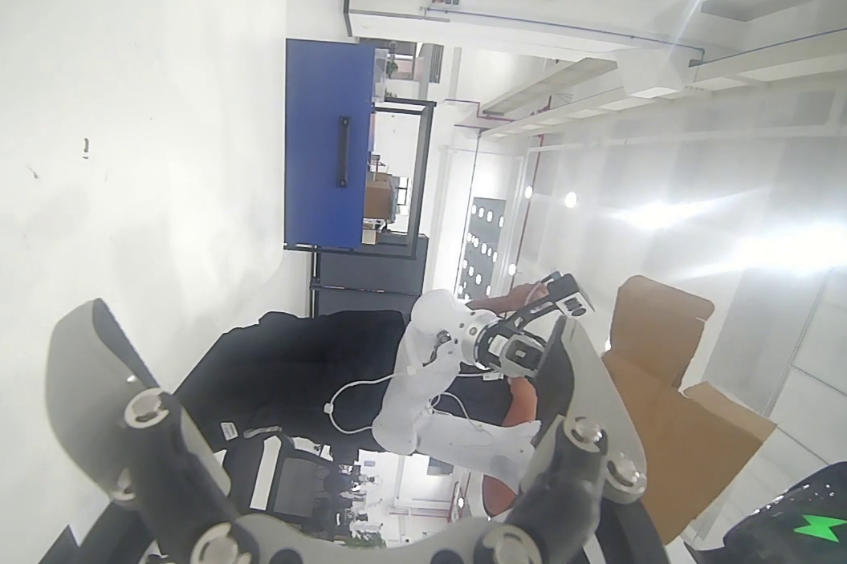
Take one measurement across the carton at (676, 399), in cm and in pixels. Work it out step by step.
True size ≈ 19.5 cm
Edge pixels: (620, 287), (722, 490)
Size in pixels = √((722 − 620)² + (490 − 287)²) = 227 px
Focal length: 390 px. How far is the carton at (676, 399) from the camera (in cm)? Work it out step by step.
Distance from the camera = focal length × true size ÷ size in pixels = 390 × 19.5 ÷ 227 = 33.5 cm
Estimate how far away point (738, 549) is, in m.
0.45
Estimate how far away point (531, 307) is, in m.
0.51
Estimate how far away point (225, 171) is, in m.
0.43
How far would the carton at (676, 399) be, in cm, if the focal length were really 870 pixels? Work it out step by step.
Distance from the camera = focal length × true size ÷ size in pixels = 870 × 19.5 ÷ 227 = 74.7 cm
